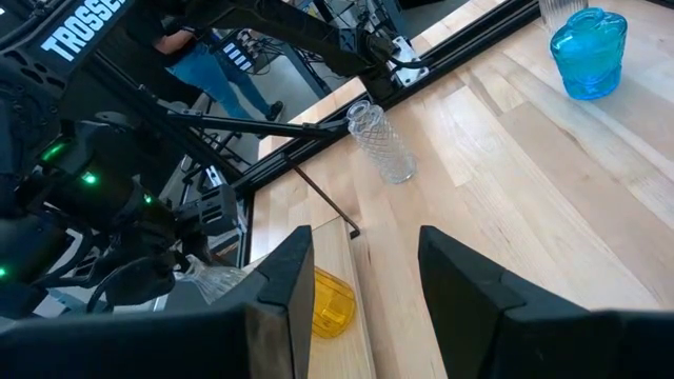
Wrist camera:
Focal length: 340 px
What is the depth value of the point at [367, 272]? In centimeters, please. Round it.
Maybe 46cm.
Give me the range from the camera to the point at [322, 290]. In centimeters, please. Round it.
It's 38cm away.
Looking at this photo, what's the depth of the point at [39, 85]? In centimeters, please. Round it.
25cm.
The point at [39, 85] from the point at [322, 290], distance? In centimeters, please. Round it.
Approximately 31cm.
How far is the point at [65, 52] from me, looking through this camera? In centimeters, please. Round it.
27cm or so.
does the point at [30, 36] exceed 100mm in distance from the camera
yes
